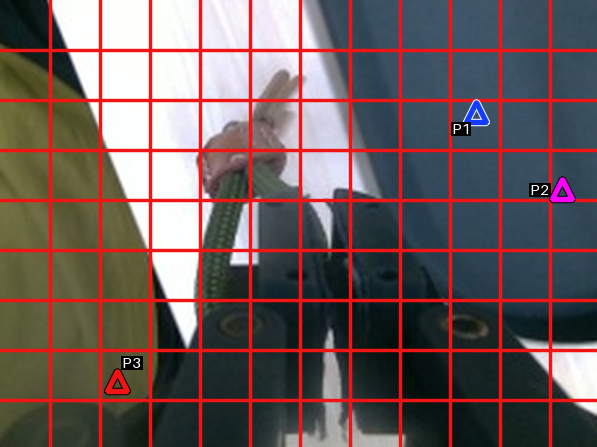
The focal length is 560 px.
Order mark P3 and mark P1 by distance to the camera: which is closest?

Mark P1

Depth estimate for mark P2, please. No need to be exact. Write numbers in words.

Twenty-seven centimetres

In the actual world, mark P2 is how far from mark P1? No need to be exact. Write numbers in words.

Five centimetres

